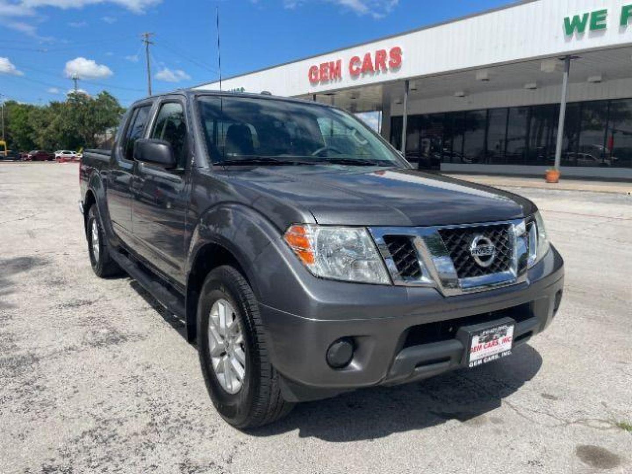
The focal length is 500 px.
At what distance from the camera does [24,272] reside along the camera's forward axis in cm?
582

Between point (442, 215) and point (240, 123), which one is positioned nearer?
point (442, 215)

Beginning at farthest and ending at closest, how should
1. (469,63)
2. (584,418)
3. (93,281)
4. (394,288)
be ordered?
(469,63)
(93,281)
(584,418)
(394,288)

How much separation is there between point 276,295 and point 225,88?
3042cm

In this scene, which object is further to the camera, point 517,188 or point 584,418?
point 517,188

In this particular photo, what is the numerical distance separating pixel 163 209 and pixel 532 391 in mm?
2631

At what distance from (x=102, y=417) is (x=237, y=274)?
114cm

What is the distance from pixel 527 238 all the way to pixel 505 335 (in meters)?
0.55

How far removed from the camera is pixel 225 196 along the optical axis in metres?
2.65

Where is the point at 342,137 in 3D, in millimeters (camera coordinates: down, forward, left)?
(-756, 3814, -199)

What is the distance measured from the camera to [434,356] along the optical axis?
2.20 m

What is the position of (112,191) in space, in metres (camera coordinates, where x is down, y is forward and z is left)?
(-0.43, 4.66, 1.89)

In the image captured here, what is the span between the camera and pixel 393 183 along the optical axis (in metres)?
2.83

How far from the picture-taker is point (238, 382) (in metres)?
2.54

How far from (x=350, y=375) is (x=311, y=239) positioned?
598mm

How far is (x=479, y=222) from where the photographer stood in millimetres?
2398

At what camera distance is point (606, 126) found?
825 inches

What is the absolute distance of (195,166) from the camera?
3.05 metres

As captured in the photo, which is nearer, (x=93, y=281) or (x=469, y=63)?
(x=93, y=281)

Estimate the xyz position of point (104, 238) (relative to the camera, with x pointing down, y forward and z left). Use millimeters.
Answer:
(16, 5090, 2144)

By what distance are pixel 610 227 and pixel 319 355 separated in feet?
28.9

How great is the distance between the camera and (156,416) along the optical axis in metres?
2.72

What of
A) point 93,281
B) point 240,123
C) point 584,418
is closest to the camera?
point 584,418
